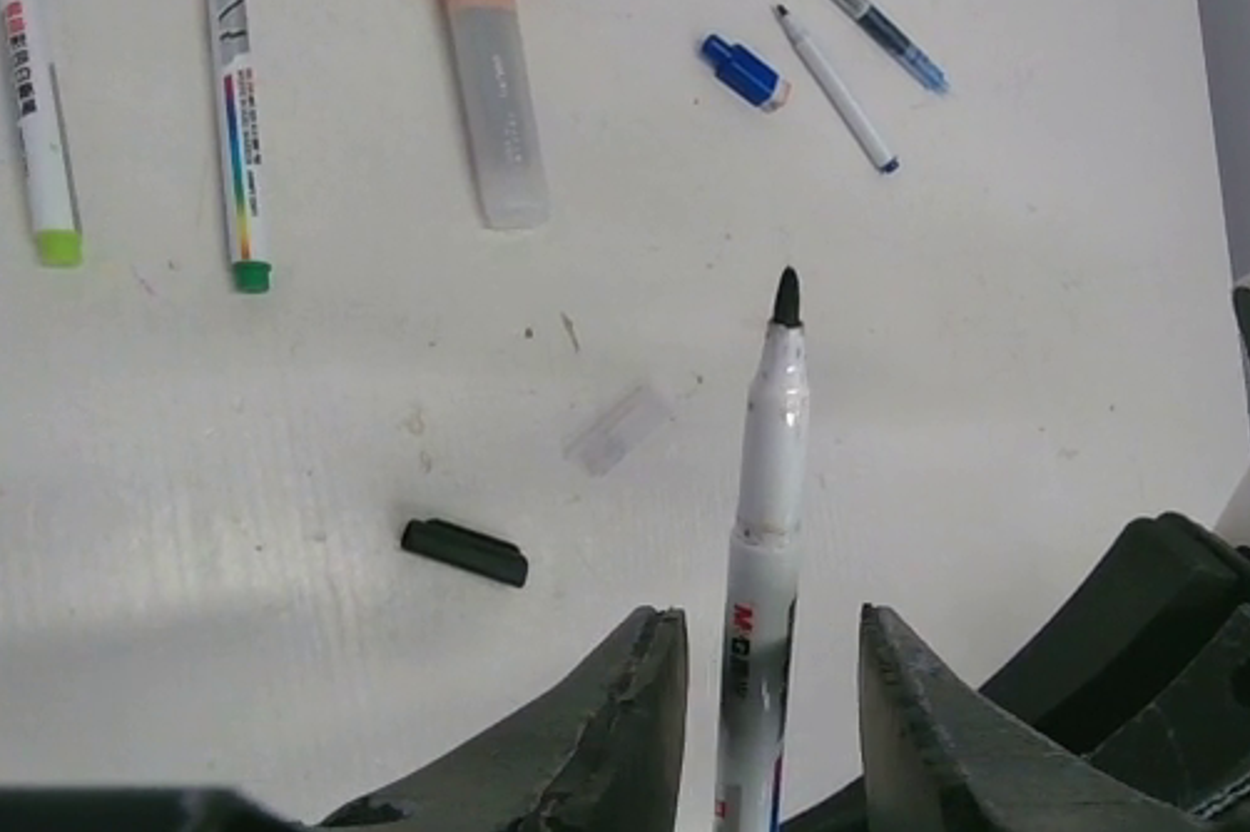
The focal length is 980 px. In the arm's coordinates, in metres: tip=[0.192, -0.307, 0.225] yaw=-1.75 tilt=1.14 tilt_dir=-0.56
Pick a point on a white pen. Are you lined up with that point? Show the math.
White pen: at (765, 539)
Where the gripper would land if it went straight down: (367, 630)
Offset right in the picture: about -0.014 m (measured in the arm's xy plane; from this camera angle, the point appears right of the landing spot)
Offset up in the picture: about 0.012 m
Picture right, in the arm's axes = (cos(yaw), sin(yaw)) = (cos(-1.75), sin(-1.75)) = (-0.178, -0.984)
Picture up, in the arm's axes = (-sin(yaw), cos(yaw)) = (0.984, -0.178)
Move = offset right * picture right + offset up * picture up = -0.014 * (-0.178, -0.984) + 0.012 * (0.984, -0.178) = (0.014, 0.012) m
Goal = tip + move = (0.192, -0.307) + (0.014, 0.012) = (0.206, -0.295) m
Length of the move = sqrt(0.014^2 + 0.012^2) = 0.018 m
Lined up (within 0.02 m)? 0.018 < 0.02, so yes
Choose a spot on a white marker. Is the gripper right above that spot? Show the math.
White marker: at (53, 205)
Where the gripper would land if it went straight down: (367, 630)
Offset right in the picture: about -0.092 m
Offset up in the picture: about 0.112 m
Picture right, in the arm's axes = (cos(yaw), sin(yaw)) = (cos(-1.75), sin(-1.75)) = (-0.178, -0.984)
Picture up, in the arm's axes = (-sin(yaw), cos(yaw)) = (0.984, -0.178)
Move = offset right * picture right + offset up * picture up = -0.092 * (-0.178, -0.984) + 0.112 * (0.984, -0.178) = (0.127, 0.071) m
Goal = tip + move = (0.192, -0.307) + (0.127, 0.071) = (0.319, -0.236) m
Length of the move = sqrt(0.127^2 + 0.071^2) = 0.145 m
Lined up (within 0.02 m)? 0.145 >= 0.02, so no
